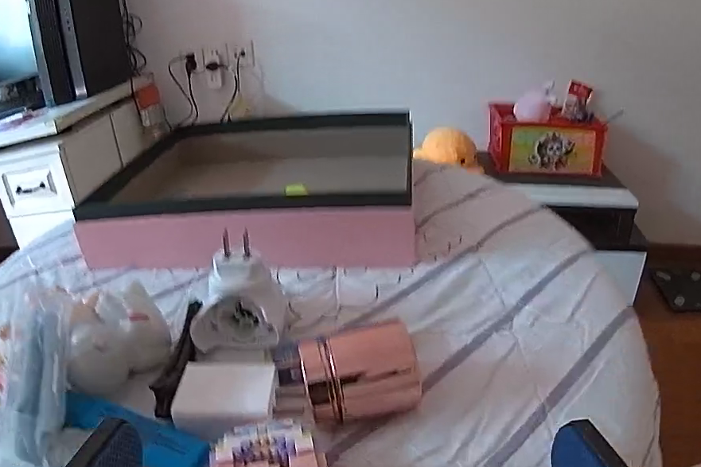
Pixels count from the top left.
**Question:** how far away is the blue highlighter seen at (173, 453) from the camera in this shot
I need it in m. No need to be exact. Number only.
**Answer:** 0.21

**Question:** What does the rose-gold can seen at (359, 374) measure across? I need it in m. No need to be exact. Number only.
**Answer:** 0.05

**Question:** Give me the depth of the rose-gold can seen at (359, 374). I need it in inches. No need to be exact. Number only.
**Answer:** 9

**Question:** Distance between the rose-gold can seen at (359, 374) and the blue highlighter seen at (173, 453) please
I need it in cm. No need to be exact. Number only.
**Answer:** 10

